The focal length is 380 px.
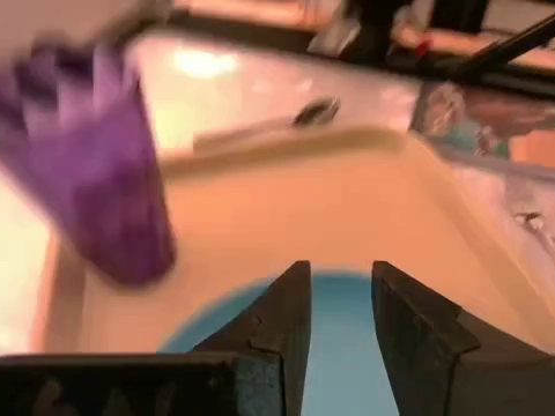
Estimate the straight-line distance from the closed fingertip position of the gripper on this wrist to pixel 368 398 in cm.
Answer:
17.1

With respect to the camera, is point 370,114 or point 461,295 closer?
point 461,295

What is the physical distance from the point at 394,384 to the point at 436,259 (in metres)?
0.253

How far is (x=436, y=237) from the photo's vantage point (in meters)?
0.326

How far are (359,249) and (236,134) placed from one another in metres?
0.208

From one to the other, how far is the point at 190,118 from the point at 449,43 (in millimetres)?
414

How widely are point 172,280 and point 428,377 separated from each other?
266mm

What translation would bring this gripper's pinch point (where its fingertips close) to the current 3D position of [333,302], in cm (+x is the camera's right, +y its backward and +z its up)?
(2.3, -17.0, -5.0)

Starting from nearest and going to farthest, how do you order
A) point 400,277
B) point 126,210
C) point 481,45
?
1. point 400,277
2. point 126,210
3. point 481,45

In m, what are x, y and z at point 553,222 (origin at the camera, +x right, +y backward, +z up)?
(0.264, -0.336, -0.014)

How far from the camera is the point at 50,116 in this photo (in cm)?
25.3

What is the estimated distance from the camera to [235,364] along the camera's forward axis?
0.035m

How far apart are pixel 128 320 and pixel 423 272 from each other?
234mm

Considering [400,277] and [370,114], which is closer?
[400,277]

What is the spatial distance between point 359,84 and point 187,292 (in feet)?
1.203

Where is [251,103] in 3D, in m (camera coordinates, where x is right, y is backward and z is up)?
(-0.032, -0.486, 0.134)

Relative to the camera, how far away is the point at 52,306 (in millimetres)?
285

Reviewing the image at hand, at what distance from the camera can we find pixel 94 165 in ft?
0.683

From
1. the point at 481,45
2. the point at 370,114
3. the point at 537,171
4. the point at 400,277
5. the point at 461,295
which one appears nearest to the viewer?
the point at 400,277

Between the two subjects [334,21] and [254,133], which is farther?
[334,21]

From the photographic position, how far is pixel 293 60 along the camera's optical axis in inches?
21.99

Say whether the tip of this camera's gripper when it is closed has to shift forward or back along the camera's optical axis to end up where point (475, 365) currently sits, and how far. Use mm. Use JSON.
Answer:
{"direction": "back", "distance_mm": 57}

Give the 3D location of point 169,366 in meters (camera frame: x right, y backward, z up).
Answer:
(-0.010, -0.036, -0.015)

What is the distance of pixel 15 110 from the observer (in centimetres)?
23.6

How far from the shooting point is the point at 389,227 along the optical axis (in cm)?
33.6

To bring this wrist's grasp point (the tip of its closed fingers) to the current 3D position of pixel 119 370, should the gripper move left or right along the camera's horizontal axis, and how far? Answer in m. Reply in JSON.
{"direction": "left", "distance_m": 0.034}

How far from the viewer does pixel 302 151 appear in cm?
40.4
